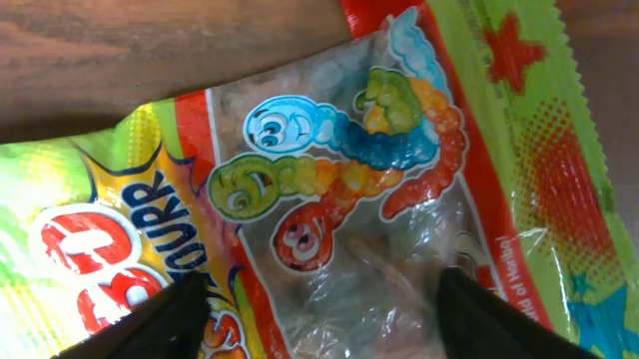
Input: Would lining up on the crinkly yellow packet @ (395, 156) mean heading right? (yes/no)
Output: yes
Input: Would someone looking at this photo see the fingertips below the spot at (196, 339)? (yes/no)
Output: No.
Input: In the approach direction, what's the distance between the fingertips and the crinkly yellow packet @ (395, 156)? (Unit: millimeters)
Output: 15 mm in the pointing direction.
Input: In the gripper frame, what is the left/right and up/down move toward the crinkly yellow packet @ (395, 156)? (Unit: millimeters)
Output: Go 23 mm right and 39 mm up.
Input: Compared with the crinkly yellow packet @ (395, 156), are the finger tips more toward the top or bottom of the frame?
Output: The finger tips are closer to the bottom edge than the crinkly yellow packet @ (395, 156).
